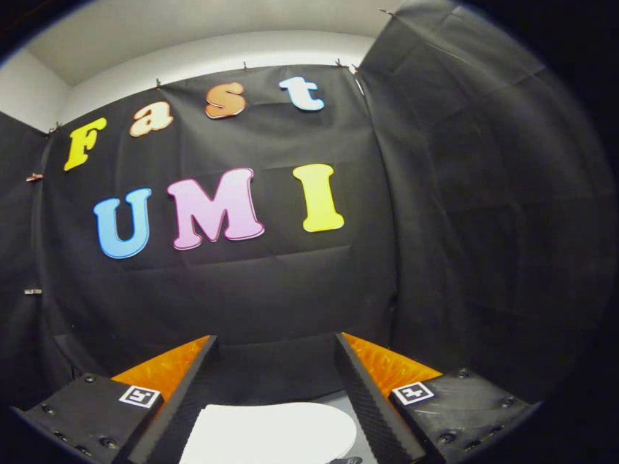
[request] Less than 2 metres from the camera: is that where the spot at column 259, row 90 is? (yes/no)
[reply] Yes.
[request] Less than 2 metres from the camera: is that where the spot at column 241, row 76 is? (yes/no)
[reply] Yes.
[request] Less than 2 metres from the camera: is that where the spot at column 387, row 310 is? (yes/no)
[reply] Yes.
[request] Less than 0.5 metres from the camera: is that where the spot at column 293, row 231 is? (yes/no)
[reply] No.
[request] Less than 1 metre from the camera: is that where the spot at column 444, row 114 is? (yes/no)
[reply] Yes.
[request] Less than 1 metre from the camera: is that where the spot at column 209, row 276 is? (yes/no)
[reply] Yes.
